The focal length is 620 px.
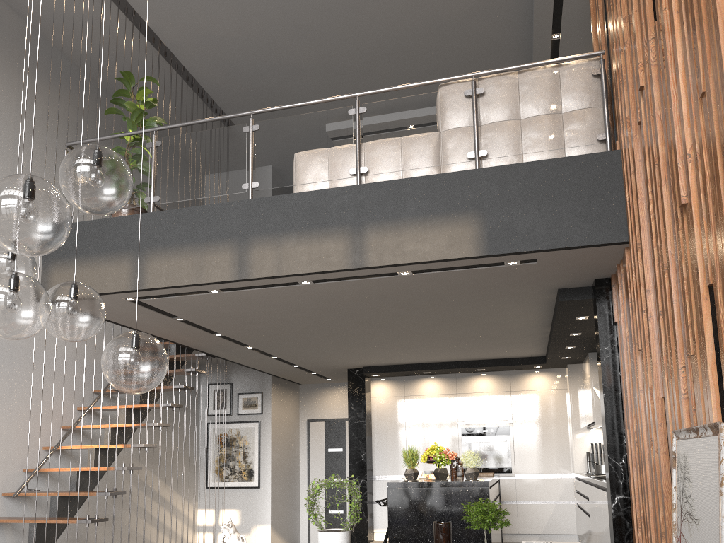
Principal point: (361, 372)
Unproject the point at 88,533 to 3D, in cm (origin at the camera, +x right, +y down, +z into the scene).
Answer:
(-308, 182, 697)

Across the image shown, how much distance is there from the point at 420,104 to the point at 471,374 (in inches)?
190

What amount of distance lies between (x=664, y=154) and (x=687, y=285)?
0.72 metres

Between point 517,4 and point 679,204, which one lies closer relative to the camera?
point 679,204

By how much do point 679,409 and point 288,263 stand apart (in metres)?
2.66

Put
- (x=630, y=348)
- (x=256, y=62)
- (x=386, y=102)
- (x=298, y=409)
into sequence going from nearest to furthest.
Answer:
(x=630, y=348) < (x=386, y=102) < (x=256, y=62) < (x=298, y=409)

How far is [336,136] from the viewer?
177 inches

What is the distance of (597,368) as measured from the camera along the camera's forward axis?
713cm

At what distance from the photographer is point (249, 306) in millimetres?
5199

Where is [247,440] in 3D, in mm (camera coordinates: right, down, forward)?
(-1700, 1021, 9211)

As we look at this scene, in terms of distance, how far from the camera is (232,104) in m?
8.04

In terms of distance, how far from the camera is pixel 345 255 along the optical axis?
14.0ft

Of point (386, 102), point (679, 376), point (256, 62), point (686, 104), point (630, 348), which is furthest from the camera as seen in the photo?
point (256, 62)

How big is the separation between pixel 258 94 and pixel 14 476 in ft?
17.3

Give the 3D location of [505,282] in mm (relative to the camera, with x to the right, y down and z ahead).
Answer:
(1070, -671, 4624)

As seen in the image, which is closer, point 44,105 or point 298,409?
point 44,105

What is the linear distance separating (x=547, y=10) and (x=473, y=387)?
4544mm

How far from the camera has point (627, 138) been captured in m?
3.60

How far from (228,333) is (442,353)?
271 cm

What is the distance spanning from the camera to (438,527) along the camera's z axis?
3759 millimetres

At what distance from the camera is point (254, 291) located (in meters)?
4.75

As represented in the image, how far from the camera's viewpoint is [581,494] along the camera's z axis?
7.22 meters
